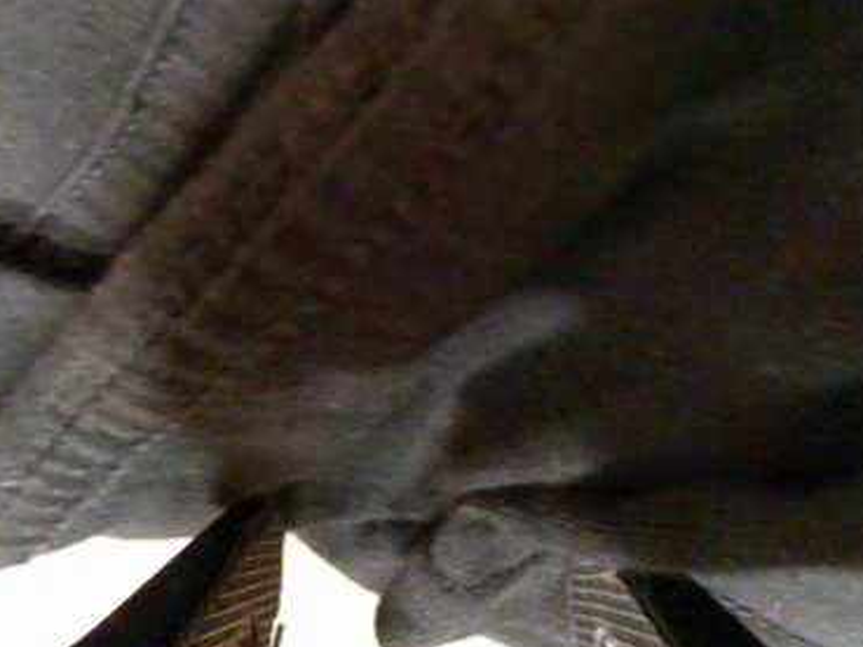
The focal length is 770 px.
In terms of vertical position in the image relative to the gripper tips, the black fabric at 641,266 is further up.
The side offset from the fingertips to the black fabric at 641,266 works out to 0.02 metres right.
